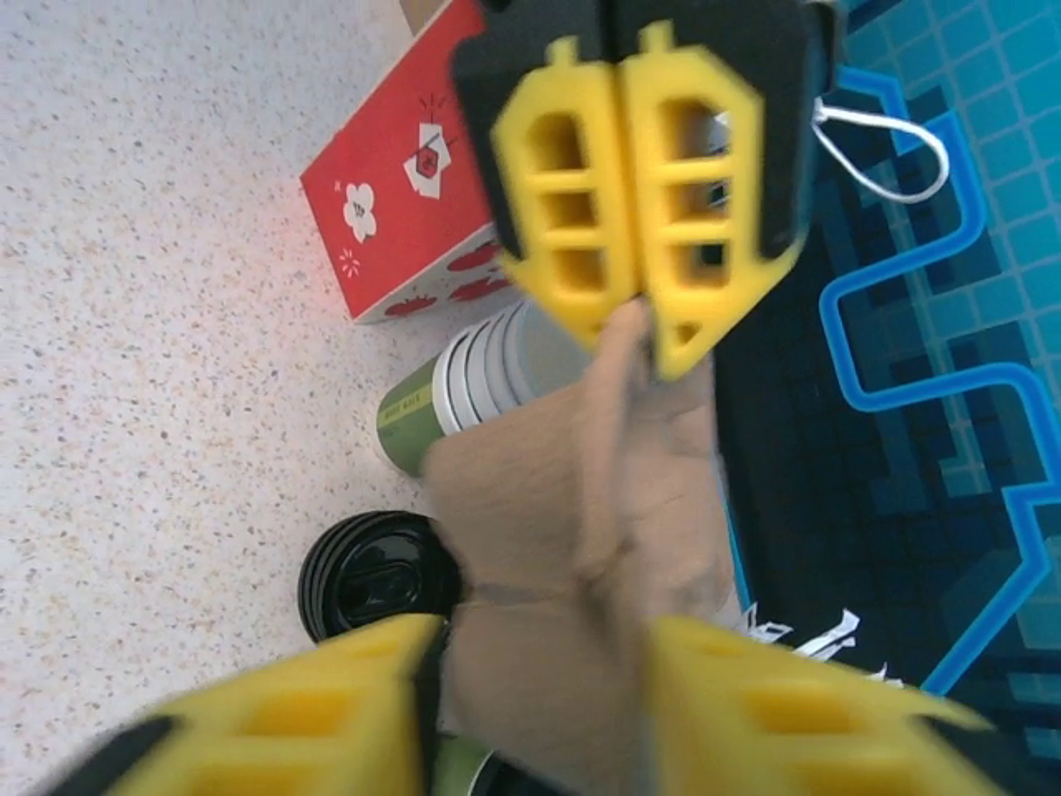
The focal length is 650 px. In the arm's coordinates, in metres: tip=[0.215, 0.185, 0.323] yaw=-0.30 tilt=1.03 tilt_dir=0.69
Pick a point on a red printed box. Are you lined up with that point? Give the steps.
Red printed box: pixel (406, 224)
Spot straight below the gripper: (112, 638)
Gap right in the image ≈ 0.093 m
Gap up in the image ≈ 0.230 m
Image right, in the arm's axes = (cos(yaw), sin(yaw)) = (cos(-0.30), sin(-0.30)) = (0.955, -0.296)
Image up, in the arm's axes = (-sin(yaw), cos(yaw)) = (0.296, 0.955)
Move = gap right × image right + gap up × image up = 0.093 × (0.955, -0.296) + 0.230 × (0.296, 0.955) = (0.157, 0.192) m
Goal = tip + move = (0.215, 0.185) + (0.157, 0.192) = (0.372, 0.377) m
Length of the move = √(0.157² + 0.192²) = 0.248 m
Lined up (within 0.02 m)? 0.248 ≥ 0.02, so no
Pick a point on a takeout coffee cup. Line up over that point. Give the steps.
Takeout coffee cup: pixel (445, 392)
Spot straight below the gripper: (112, 638)
Gap right in the image ≈ 0.116 m
Gap up in the image ≈ 0.126 m
Image right, in the arm's axes = (cos(yaw), sin(yaw)) = (cos(-0.30), sin(-0.30)) = (0.955, -0.296)
Image up, in the arm's axes = (-sin(yaw), cos(yaw)) = (0.296, 0.955)
Move = gap right × image right + gap up × image up = 0.116 × (0.955, -0.296) + 0.126 × (0.296, 0.955) = (0.148, 0.086) m
Goal = tip + move = (0.215, 0.185) + (0.148, 0.086) = (0.363, 0.271) m
Length of the move = √(0.148² + 0.086²) = 0.171 m
Lined up before the move (within 0.02 m)? 0.171 ≥ 0.02, so no
